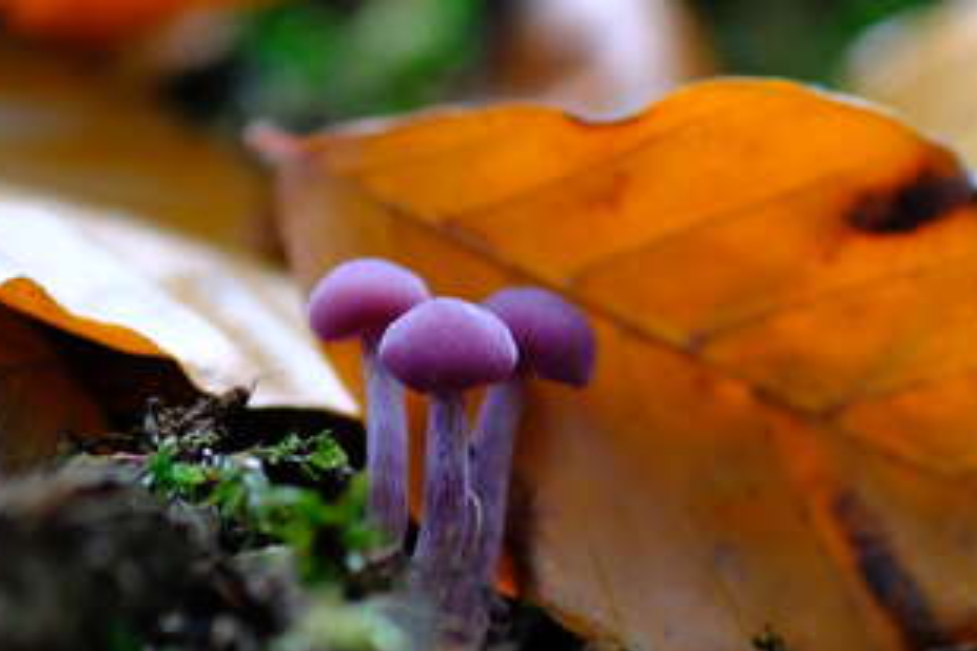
Operator: Depth reading at the mushroom stem at (x=491, y=500)?
Robot: around 19.5 centimetres
Operator: What is the depth value of the orange beech leaf at (x=769, y=371)?
Robot: around 21.1 centimetres
Operator: Check whether the distance from the camera to the mushroom cluster exceeds 27 centimetres. Write 1 for yes and 0 for no.
Robot: 0
Operator: Camera distance of the point at (x=643, y=614)?
Robot: around 19.8 centimetres
